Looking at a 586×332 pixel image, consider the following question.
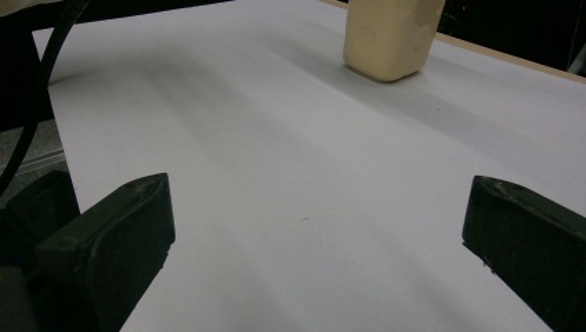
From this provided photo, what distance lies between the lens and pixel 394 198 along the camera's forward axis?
21.3cm

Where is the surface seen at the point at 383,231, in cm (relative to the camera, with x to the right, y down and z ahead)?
(5.8, 4.2, 19.2)

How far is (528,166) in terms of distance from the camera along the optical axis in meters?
0.238

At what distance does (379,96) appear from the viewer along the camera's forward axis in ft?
1.065

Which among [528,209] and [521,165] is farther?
[521,165]

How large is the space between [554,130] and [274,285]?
292mm

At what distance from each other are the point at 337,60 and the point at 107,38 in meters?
0.358

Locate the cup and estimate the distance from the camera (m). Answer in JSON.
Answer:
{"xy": [391, 36], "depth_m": 0.308}

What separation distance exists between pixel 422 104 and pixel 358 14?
4.63 inches

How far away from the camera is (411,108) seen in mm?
305

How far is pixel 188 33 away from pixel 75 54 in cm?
15.9

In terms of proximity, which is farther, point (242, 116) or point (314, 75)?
point (314, 75)

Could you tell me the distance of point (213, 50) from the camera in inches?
16.57

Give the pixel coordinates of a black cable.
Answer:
[42,89]

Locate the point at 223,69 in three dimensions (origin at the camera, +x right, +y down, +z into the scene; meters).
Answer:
(-0.086, -0.119, 0.374)

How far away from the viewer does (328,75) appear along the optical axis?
36.1 cm

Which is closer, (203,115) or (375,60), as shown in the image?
(203,115)

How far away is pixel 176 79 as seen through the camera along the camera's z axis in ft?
1.164

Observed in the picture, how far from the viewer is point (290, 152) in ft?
0.826
